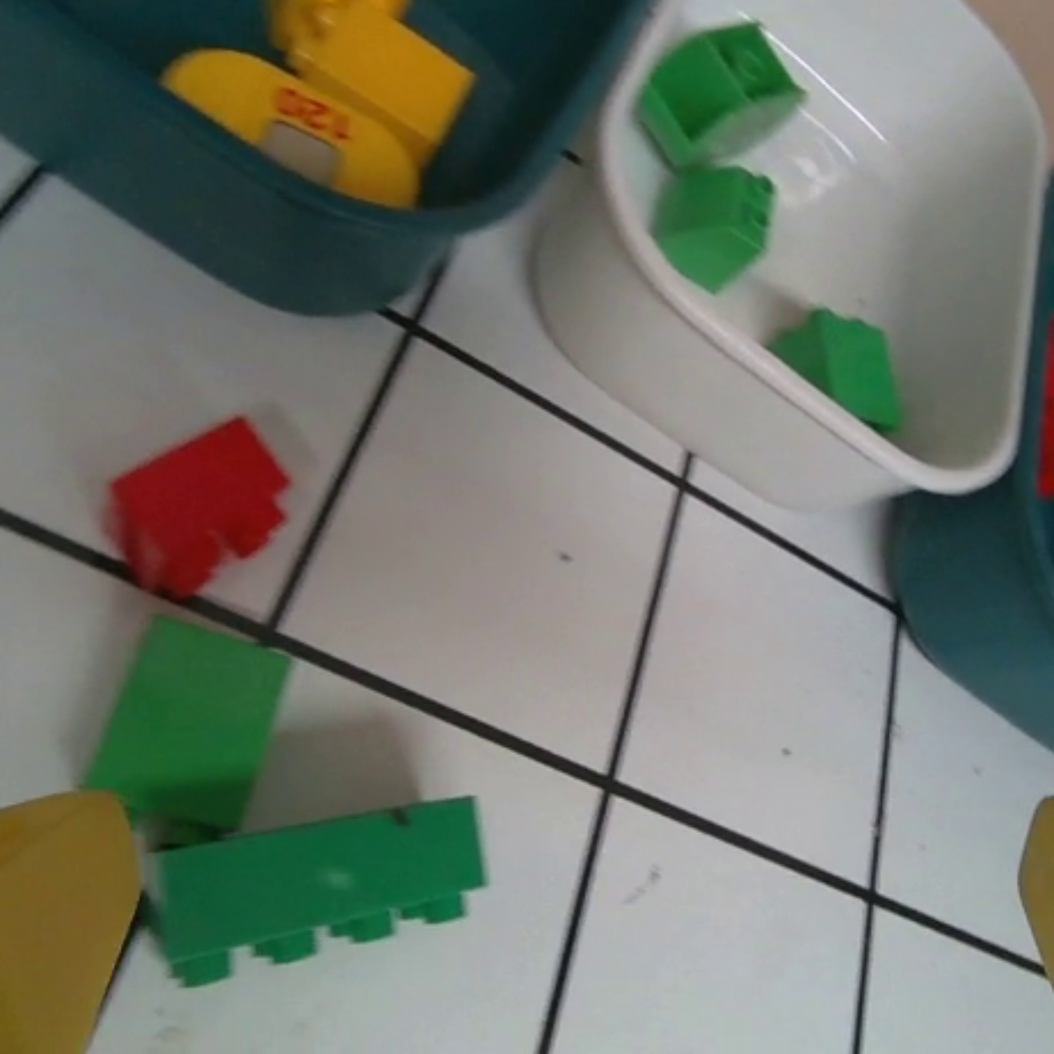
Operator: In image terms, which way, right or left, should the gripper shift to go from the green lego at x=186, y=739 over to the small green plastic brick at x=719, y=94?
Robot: right
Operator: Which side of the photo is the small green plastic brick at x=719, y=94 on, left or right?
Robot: right
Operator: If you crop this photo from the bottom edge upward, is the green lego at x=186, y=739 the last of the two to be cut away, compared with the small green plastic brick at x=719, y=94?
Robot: no
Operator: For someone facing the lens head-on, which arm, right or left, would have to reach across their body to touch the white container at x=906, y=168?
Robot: right
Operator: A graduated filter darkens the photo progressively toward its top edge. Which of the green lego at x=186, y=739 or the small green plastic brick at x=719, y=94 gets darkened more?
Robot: the small green plastic brick
